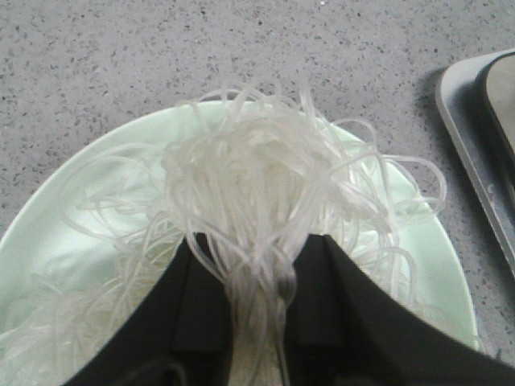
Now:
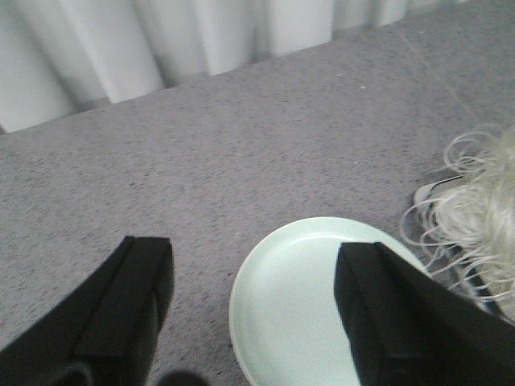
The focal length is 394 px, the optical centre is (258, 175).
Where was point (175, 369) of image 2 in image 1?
out of view
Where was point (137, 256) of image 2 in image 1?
on the gripper
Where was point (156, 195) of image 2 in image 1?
out of view
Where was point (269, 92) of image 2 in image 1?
out of view
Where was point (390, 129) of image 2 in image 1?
out of view
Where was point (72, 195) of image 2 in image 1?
out of view
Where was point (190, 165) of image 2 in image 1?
out of view
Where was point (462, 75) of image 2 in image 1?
out of view
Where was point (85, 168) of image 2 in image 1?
out of view
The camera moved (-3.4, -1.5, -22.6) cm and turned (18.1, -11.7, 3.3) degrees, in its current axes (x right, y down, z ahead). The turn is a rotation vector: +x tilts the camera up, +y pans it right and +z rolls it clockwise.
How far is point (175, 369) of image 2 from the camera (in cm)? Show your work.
Same point in image 1: out of view, so can't triangulate
Depth ≈ 34.1 cm
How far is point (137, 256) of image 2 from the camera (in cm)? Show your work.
Same point in image 1: it moves with the camera, so can't triangulate
Depth ≈ 10.0 cm
